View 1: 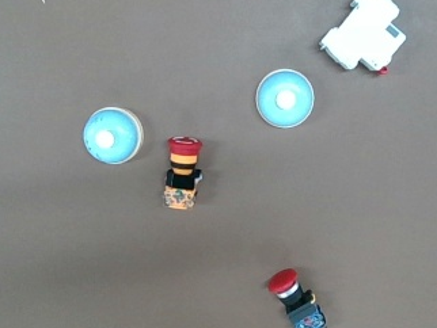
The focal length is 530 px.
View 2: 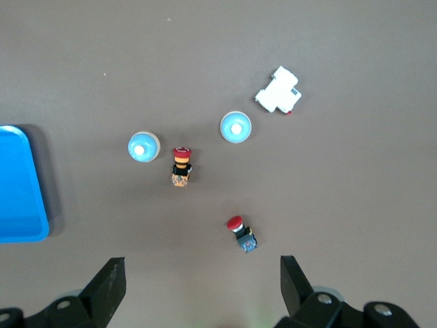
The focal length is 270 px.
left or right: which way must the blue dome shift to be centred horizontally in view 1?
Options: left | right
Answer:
left
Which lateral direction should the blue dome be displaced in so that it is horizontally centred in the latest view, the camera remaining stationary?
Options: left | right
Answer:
right
